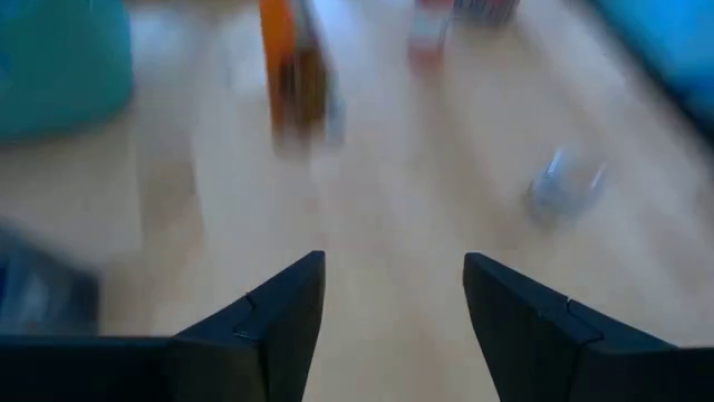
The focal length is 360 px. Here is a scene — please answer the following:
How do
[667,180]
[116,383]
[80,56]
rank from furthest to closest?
[667,180]
[80,56]
[116,383]

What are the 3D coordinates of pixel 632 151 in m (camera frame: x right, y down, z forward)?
(0.237, -0.046, 0.312)

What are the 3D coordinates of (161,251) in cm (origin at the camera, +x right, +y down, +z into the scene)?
(-15.5, 3.7, 28.0)

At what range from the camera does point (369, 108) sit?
1.089 feet

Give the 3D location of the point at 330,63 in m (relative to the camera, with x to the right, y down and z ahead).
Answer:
(-0.029, -0.139, 0.355)

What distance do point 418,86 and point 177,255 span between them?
10.09 inches

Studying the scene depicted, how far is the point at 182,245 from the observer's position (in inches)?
11.08

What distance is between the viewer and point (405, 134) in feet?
1.051

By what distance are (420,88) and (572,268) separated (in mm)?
202

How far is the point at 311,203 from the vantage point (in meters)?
0.295

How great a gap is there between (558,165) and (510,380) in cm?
20.7

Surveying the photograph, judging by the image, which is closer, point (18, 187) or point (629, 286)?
point (629, 286)

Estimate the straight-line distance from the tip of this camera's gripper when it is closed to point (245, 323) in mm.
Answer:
55

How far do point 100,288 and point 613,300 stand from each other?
38.0 centimetres

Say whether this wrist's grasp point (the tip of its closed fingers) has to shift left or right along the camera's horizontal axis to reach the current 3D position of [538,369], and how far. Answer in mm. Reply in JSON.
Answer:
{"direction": "right", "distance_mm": 24}

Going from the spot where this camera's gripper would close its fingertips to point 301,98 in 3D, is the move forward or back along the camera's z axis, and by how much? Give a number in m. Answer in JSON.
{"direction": "forward", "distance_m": 0.045}

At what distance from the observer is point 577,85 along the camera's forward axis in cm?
34.1

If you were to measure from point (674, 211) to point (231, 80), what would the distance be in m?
0.403

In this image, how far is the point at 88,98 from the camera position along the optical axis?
0.304 m

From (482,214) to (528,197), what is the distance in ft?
0.125

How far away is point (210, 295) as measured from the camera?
10.46 inches

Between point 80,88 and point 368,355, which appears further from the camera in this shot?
point 80,88

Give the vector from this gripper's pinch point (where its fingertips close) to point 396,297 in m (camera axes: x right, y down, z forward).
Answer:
(0.016, 0.049, 0.155)

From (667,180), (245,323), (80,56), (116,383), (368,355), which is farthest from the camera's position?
(667,180)

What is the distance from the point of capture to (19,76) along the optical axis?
0.260 metres

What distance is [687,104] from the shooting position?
0.329 m

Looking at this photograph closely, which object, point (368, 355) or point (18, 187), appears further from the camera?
point (18, 187)
